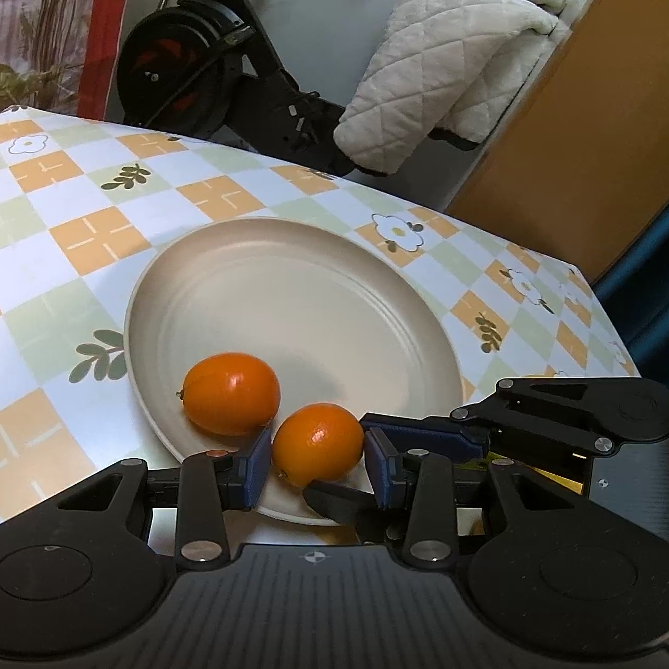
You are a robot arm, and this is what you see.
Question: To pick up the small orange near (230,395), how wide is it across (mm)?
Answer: 43 mm

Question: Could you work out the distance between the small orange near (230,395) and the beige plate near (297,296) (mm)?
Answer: 108 mm

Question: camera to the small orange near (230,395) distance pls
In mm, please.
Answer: 158 mm

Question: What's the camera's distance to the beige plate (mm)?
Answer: 249 mm

